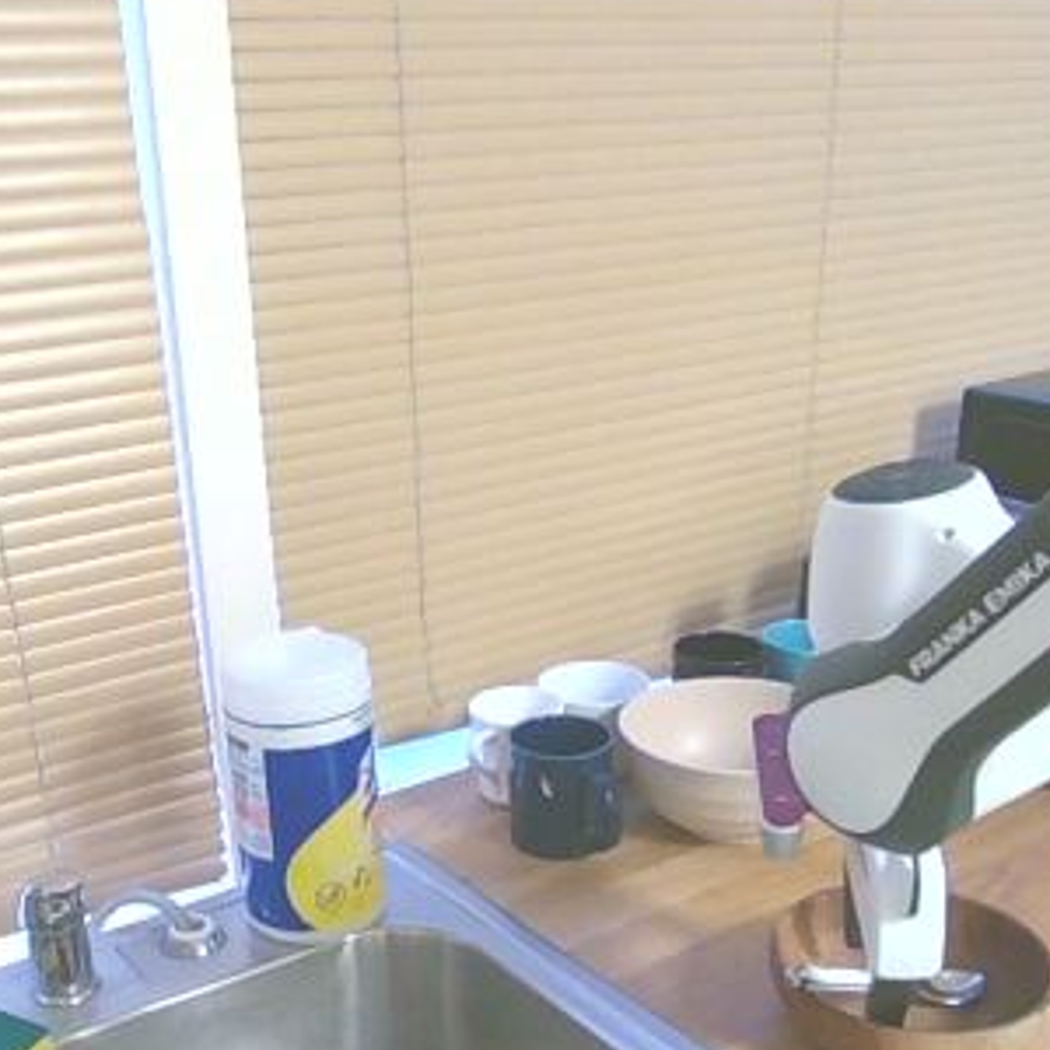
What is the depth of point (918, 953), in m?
0.718
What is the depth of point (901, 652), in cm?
56.4
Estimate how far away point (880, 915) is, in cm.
71.4
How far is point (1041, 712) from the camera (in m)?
0.530
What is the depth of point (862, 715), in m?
0.587
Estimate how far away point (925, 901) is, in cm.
70.5
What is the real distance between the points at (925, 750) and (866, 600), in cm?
13.5
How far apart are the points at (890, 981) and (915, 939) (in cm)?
8.1
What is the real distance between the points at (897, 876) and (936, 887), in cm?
1.9
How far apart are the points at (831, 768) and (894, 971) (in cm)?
18.1
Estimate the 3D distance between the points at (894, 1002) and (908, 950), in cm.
9.5
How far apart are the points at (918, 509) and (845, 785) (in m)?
0.148
